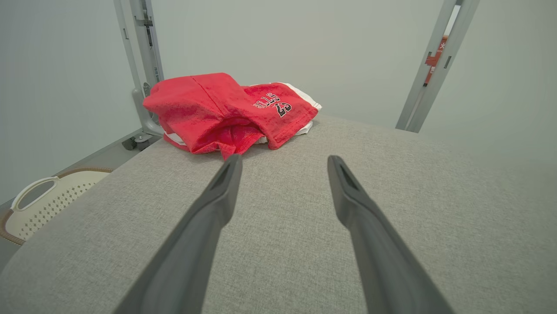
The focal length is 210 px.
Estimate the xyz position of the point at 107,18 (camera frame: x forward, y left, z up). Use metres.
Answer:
(0.693, 0.589, 0.441)

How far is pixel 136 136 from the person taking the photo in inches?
35.26

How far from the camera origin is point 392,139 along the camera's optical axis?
405mm

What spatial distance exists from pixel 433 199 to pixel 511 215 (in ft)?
0.325

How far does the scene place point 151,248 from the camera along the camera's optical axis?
20.0 cm

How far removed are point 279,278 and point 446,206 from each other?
22.4 cm

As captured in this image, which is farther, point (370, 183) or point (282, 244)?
point (370, 183)

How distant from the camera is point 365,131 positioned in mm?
429

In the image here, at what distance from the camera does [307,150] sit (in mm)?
343

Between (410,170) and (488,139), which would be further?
(488,139)

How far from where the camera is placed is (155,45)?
86.7cm

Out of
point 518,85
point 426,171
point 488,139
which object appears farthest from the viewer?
point 488,139

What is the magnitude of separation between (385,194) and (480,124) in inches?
25.90

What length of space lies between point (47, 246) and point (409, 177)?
17.09 inches

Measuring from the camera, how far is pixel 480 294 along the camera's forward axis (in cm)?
17.8

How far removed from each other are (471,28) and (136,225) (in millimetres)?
859

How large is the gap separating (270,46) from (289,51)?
7.1cm

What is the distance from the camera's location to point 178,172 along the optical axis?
0.947 feet

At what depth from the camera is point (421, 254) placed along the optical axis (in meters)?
0.207

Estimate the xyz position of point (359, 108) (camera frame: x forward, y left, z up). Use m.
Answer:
(0.763, -0.285, 0.142)

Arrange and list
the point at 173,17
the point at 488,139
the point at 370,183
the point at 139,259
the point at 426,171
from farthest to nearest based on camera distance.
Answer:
the point at 173,17 → the point at 488,139 → the point at 426,171 → the point at 370,183 → the point at 139,259

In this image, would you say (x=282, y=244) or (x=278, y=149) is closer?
(x=282, y=244)

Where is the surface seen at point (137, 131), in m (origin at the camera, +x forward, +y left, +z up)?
(0.899, 0.610, 0.069)
